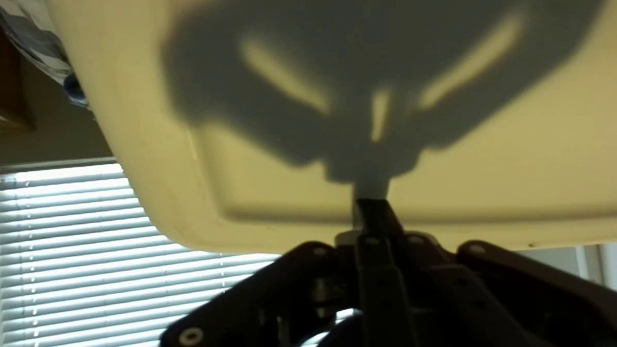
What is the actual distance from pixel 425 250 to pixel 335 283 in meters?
0.03

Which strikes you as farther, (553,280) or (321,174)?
(321,174)

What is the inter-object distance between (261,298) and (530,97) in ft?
0.44

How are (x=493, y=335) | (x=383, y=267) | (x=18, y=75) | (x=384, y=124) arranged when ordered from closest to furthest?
1. (x=493, y=335)
2. (x=383, y=267)
3. (x=384, y=124)
4. (x=18, y=75)

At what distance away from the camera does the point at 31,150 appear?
1447 millimetres

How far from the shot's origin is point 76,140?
1.49 meters

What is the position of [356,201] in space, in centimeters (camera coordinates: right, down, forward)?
(2.1, 1.2, 16.7)

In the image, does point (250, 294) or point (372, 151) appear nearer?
point (250, 294)

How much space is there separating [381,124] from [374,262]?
6.6cm

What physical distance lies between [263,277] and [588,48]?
5.80 inches

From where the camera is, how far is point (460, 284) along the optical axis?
0.10 m

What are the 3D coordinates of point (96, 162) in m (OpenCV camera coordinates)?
(-0.836, -0.045, 1.487)

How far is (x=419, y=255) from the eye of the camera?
11.8 centimetres

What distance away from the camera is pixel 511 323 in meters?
0.08

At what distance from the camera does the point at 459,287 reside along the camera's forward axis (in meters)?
0.10

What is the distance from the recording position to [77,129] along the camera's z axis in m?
1.49

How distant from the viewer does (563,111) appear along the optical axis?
0.529 feet

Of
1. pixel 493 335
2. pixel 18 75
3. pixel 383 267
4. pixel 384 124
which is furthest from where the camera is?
pixel 18 75

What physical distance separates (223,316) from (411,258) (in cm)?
5.9

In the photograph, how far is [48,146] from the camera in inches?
57.50

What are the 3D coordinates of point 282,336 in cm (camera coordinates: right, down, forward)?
(-0.7, 4.5, 10.5)

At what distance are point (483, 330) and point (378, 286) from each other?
0.083ft
